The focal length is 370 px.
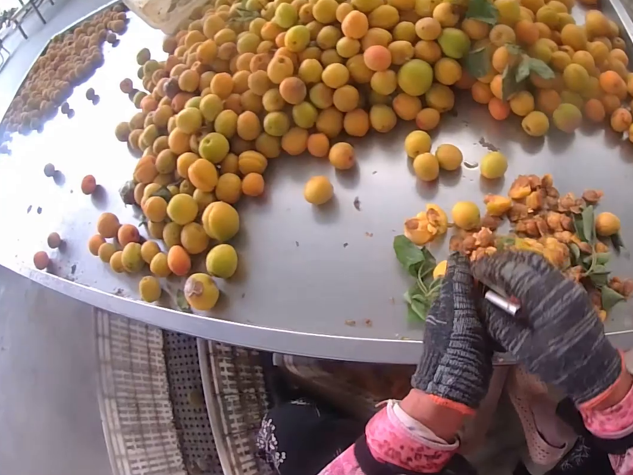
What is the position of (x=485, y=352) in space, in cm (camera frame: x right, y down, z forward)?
(12.5, 9.2, 25.0)

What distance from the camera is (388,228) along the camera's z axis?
1.533 feet

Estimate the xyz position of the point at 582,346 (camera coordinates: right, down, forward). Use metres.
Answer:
(0.178, 0.084, 0.198)

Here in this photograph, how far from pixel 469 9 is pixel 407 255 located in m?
0.364

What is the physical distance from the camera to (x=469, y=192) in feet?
1.553

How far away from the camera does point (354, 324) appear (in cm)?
43.6

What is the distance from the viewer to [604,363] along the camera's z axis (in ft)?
0.624

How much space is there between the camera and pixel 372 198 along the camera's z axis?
1.671ft

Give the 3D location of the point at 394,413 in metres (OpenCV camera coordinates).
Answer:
(0.054, 0.143, 0.267)

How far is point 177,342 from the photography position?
92.8cm

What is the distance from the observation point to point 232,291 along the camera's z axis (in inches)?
20.45

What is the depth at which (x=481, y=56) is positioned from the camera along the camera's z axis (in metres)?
0.431

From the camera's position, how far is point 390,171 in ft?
1.740
